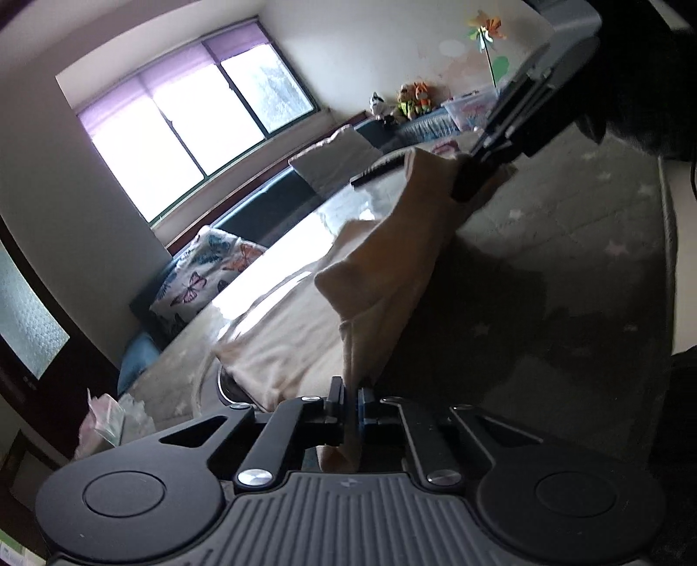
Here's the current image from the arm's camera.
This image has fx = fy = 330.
**Question:** Is the cream garment at <278, 343> less than 17 centimeters away from where the picture was taken?
[A] Yes
[B] No
**Answer:** B

**Question:** Depth of the point at <105, 273> from the viewer?
[A] 99 centimeters
[B] 160 centimeters
[C] 61 centimeters
[D] 38 centimeters
**Answer:** B

**Question:** how far away is the point at <370, 60> from the camera in this shot
[A] 216 centimeters
[B] 428 centimeters
**Answer:** A

**Question:** Range to the point at <430, 458>?
[A] 7 centimeters
[B] 12 centimeters
[C] 4 centimeters
**Answer:** A

**Question:** Depth check: which is nearer the camera, the point at <336, 295> or the point at <319, 121>?
[A] the point at <336, 295>
[B] the point at <319, 121>
**Answer:** A

